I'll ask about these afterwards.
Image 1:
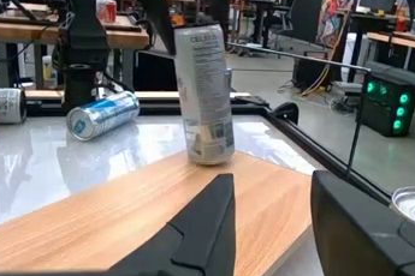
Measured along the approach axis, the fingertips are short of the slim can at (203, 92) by 0.324 metres.
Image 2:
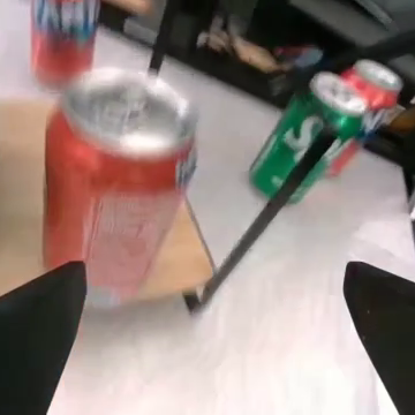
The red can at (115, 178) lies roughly 0.053 metres from the fingertips.
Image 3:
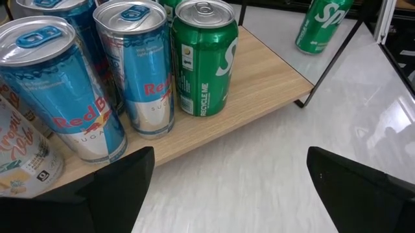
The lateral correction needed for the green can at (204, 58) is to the left.
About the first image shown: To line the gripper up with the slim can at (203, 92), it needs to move 0.044 metres to the left.
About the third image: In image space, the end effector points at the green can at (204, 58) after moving up.
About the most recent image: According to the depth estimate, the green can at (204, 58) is 0.191 metres from the camera.
